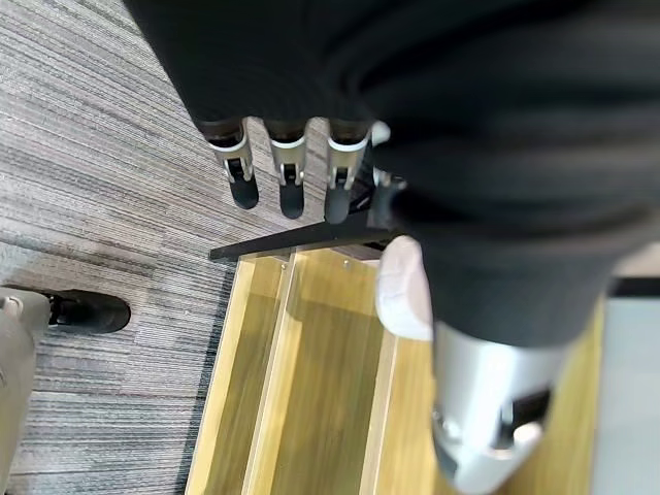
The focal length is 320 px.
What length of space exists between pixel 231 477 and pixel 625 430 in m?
0.543

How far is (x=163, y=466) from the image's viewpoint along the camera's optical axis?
57.4 centimetres

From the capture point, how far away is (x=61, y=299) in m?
0.462

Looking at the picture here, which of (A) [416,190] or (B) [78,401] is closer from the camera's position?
(A) [416,190]

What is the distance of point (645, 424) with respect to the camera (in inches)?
11.38

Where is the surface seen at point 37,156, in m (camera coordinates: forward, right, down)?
(0.481, -0.452, -0.168)

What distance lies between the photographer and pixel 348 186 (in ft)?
0.513

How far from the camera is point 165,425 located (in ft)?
1.894

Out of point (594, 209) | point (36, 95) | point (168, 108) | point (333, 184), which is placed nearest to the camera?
point (594, 209)

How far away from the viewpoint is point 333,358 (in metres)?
0.438

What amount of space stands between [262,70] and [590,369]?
40.6 cm

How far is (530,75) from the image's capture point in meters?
0.037

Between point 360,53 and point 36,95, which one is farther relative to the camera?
point 36,95

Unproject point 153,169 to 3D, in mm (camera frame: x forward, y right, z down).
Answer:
(568, -325, -173)

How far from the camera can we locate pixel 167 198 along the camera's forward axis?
0.581 metres

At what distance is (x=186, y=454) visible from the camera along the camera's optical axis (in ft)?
1.958

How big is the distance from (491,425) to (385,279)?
16.7 centimetres

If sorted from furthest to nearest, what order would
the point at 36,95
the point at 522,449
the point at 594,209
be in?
the point at 36,95 → the point at 522,449 → the point at 594,209

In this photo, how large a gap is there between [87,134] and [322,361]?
51.9cm

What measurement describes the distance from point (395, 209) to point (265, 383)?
1.256ft

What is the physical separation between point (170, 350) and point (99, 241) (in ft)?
0.714

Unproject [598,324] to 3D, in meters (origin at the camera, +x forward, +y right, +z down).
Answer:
(0.334, 0.271, 0.059)

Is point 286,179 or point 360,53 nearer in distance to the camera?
point 360,53
